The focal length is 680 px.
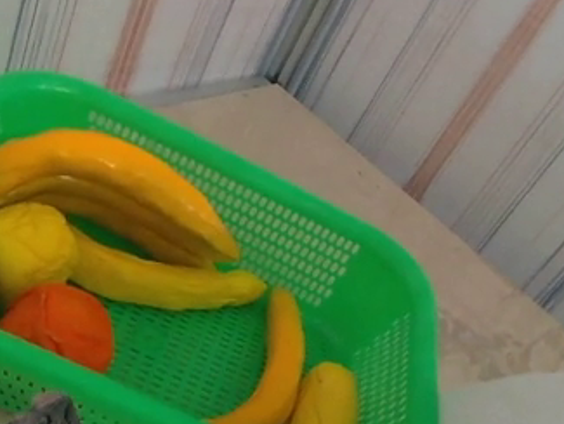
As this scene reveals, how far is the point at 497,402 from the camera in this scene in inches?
15.61

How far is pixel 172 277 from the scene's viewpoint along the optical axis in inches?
20.28

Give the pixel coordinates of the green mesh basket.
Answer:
(393, 350)

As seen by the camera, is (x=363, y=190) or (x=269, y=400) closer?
(x=269, y=400)

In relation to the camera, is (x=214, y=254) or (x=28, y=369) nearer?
(x=28, y=369)

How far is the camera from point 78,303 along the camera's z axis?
0.417m

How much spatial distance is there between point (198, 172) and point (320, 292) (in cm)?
14.7

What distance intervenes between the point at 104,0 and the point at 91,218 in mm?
236

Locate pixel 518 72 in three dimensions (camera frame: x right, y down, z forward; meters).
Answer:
(0.286, -0.169, 0.797)

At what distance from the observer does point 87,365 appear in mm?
404

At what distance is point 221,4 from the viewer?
789 millimetres

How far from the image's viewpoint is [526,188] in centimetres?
82.8

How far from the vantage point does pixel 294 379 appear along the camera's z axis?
0.491 metres

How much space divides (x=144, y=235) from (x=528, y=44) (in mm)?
516

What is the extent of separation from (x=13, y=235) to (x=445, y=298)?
0.452 metres

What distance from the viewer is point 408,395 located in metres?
0.461

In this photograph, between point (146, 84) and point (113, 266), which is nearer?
point (113, 266)

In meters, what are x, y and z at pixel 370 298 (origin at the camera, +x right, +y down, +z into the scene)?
(0.076, 0.072, 0.573)
